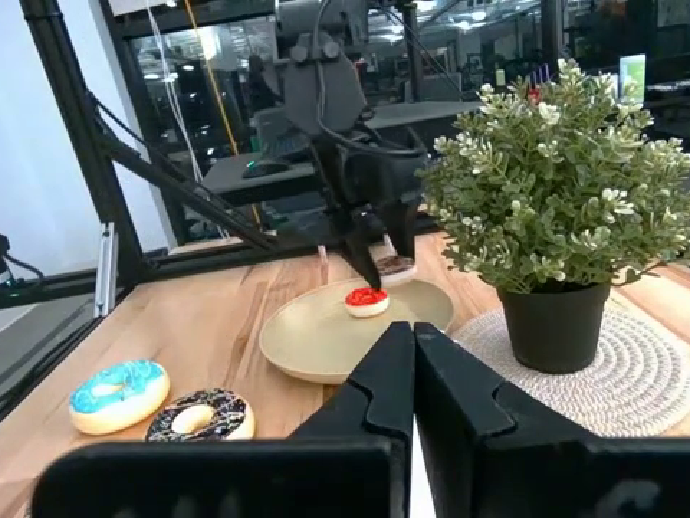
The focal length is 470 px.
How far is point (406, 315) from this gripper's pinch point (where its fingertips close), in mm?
393

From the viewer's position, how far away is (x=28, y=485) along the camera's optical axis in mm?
371

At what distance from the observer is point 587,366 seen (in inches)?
14.37

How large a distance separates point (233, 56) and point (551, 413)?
4017mm

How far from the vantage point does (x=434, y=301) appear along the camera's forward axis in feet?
1.638

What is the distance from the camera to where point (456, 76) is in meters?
3.857

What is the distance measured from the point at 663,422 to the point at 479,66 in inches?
157.16

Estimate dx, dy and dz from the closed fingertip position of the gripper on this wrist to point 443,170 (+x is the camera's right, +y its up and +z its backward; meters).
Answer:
(0.055, 0.083, -0.228)

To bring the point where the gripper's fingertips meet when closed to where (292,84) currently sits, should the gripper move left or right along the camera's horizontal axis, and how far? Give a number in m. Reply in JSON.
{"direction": "left", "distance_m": 0.057}

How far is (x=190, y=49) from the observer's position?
12.020 ft

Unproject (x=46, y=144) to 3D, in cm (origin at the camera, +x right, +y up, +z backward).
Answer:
(-201.7, 77.5, -325.7)

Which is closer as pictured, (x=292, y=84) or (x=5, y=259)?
(x=292, y=84)

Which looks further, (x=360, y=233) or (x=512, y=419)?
(x=360, y=233)

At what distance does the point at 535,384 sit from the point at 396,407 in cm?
33.5

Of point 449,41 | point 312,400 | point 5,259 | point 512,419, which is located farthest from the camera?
point 449,41

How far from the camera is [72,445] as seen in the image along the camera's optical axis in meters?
0.408

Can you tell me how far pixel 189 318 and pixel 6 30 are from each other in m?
3.455

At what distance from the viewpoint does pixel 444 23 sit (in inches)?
147.40

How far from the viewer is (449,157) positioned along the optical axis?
335 millimetres

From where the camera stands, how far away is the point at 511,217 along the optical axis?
0.945 feet

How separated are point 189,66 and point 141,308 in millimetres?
3522

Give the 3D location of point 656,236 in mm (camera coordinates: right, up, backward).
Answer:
(192, 14, -276)

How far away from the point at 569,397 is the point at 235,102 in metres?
3.820

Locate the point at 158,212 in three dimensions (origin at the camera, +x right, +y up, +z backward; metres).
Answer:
(-1.409, 0.356, -3.627)

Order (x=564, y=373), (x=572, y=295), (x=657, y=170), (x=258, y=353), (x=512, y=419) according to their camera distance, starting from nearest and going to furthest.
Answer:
(x=512, y=419) < (x=657, y=170) < (x=572, y=295) < (x=564, y=373) < (x=258, y=353)

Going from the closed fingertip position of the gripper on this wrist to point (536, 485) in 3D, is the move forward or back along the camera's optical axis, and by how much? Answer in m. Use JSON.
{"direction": "back", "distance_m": 0.065}

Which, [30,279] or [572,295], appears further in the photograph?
[30,279]
